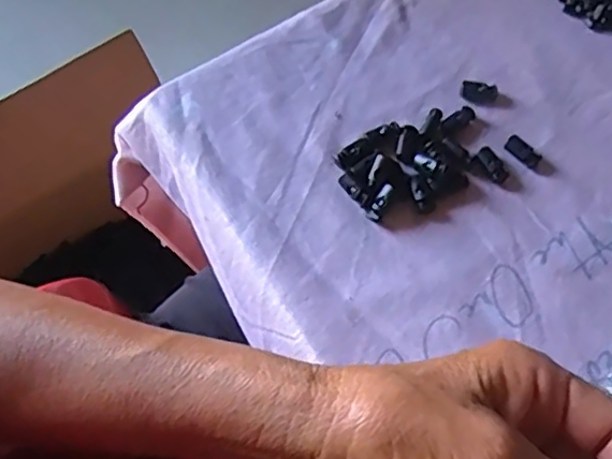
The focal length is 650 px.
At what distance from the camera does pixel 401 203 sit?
1.128 feet

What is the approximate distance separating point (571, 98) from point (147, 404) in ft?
0.94

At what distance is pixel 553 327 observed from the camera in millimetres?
325

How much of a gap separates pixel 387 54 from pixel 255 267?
15.4 cm

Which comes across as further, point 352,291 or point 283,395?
point 352,291

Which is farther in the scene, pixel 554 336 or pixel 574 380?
pixel 554 336

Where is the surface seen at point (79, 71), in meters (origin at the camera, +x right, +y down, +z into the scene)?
(-0.224, -0.157, 0.650)

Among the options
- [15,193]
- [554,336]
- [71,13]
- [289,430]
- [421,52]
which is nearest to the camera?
[289,430]

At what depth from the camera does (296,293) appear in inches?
12.94

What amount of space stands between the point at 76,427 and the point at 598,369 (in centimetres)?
24.0

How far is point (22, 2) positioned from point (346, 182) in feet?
3.44

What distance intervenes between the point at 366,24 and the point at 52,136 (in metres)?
0.40

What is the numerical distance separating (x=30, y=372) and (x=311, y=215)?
156mm

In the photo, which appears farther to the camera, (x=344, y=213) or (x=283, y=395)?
(x=344, y=213)

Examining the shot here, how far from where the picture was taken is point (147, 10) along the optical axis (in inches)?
52.62

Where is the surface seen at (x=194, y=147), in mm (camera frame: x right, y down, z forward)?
(-61, -45, 358)

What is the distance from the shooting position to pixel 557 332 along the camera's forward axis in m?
0.32

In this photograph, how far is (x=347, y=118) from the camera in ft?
1.21

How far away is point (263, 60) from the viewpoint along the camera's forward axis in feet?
1.26

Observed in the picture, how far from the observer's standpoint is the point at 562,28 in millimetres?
396

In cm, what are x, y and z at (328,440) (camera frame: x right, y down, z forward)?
(0.8, 7.4, 22.9)

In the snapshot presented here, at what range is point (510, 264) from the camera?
1.108 ft

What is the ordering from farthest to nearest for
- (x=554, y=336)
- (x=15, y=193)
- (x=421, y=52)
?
1. (x=15, y=193)
2. (x=421, y=52)
3. (x=554, y=336)
